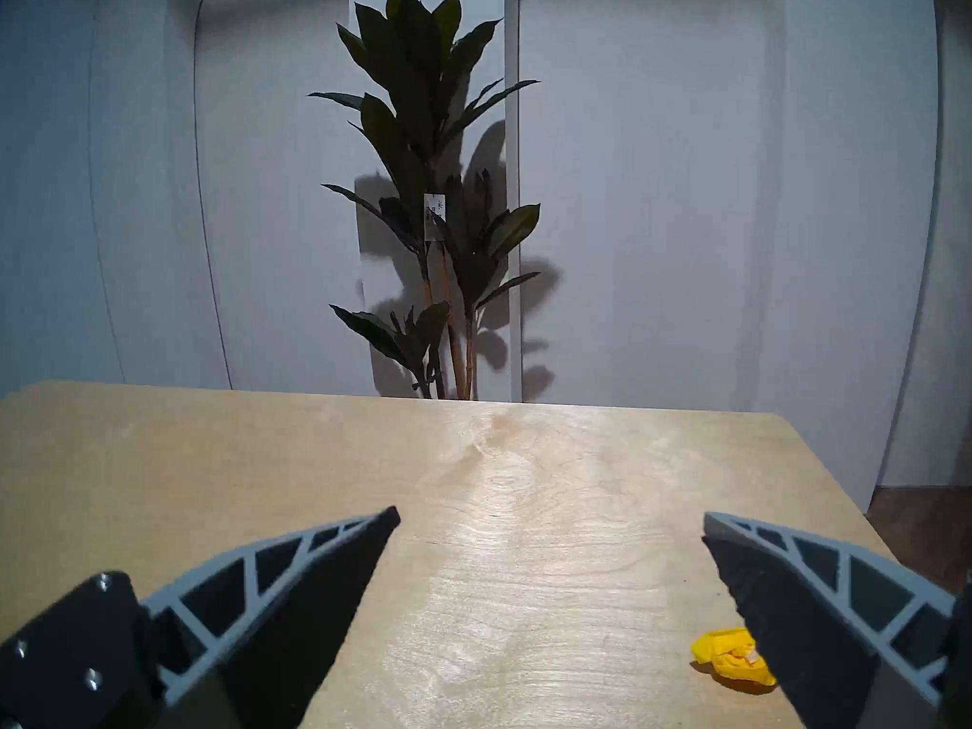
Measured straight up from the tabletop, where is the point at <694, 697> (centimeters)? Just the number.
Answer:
0.0
